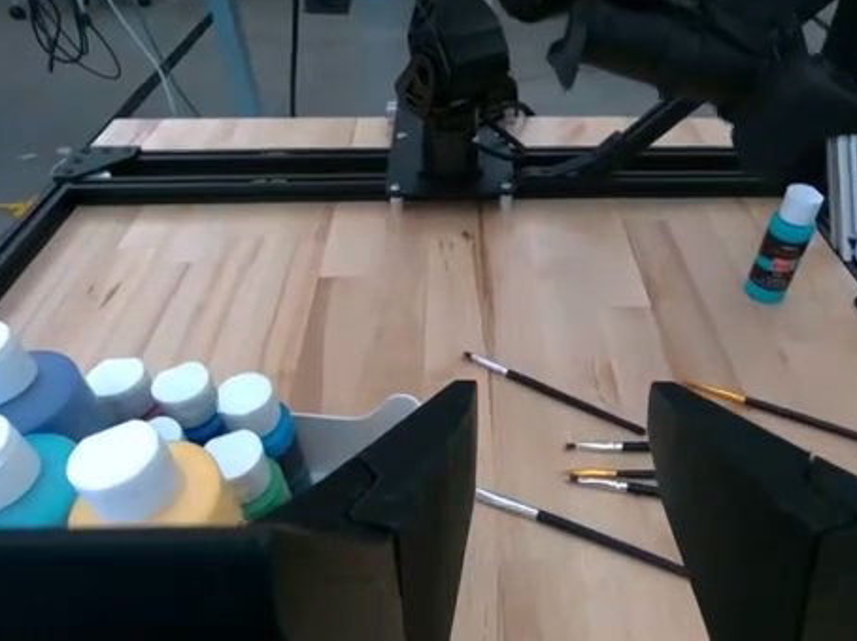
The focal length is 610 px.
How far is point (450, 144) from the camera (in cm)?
57.5
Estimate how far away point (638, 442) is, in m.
0.40
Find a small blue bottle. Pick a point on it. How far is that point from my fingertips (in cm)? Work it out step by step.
Where the fingertips would meet: at (567, 414), depth: about 11.0 cm
Small blue bottle: at (793, 223), depth: about 46.4 cm
Ahead = object depth - fingertip depth = 46.4 - 11.0 = 35.4 cm
Right of the fingertips: about 20.5 cm
Down from the fingertips: about -8.3 cm
Total distance = sqrt(ahead^2 + right^2 + down^2) = sqrt(35.4^2 + 20.5^2 + (-8.3)^2) = 41.7 cm
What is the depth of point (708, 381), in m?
0.45
